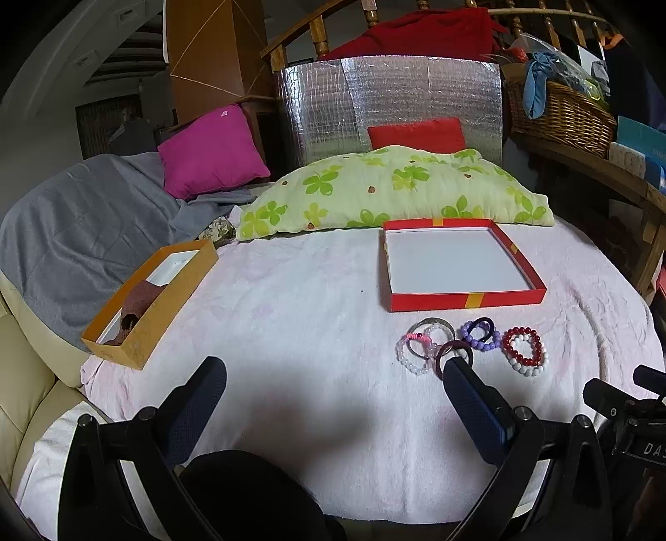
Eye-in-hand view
1. Tell me the distance from the camera to point column 434, row 357. Use cm. Reply in plain English.
Measured from the camera, point column 434, row 357 is 29.3 centimetres away.
2. If you stretched a string from point column 297, row 251 straight to point column 372, row 492, how long would it be (cm)? Reply in plain English.
The 3D distance between point column 297, row 251 and point column 372, row 492 comes to 48.2 centimetres.
3. Which is nearer to the camera, would you say: point column 297, row 251 or point column 455, row 251? Reply in plain English.
Weighing point column 297, row 251 against point column 455, row 251 for camera distance, the nearer is point column 455, row 251.
4. Could you check which is nearer to the camera, point column 495, row 99 or point column 372, row 492? Reply in plain English.
Comparing how far point column 495, row 99 and point column 372, row 492 are from the camera, the nearer is point column 372, row 492.
5. Please verify whether the lens is less than 26 centimetres from point column 163, row 307.
nope
